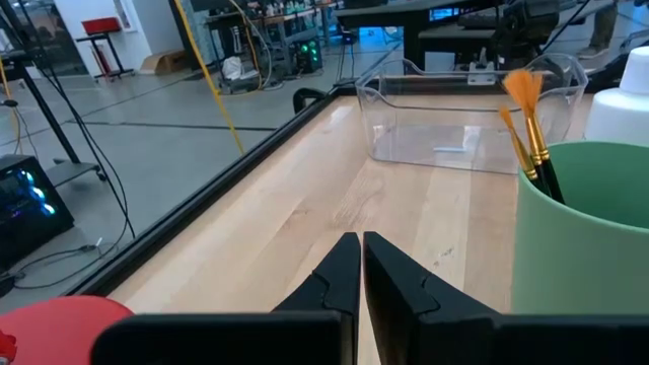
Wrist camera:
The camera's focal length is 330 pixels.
Q1. From the camera's view, which side of the thin brush at (519, 147) should you push, left or right, to slide it away from the white bottle at (619, 117)?
Options: right | left
A1. right

Q2. Which direction, right or left in the image, do you nudge the white bottle at (619, 117) to move it farther from the thin brush at (519, 147)?
Options: left | right
A2. right

